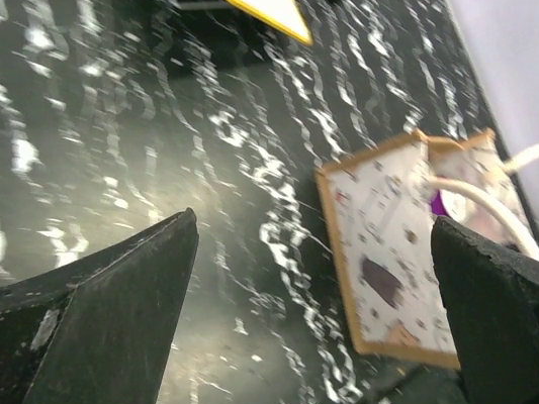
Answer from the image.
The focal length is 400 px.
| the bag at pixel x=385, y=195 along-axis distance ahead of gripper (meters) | 0.154 |
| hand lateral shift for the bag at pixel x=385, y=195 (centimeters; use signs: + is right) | +7.0 |
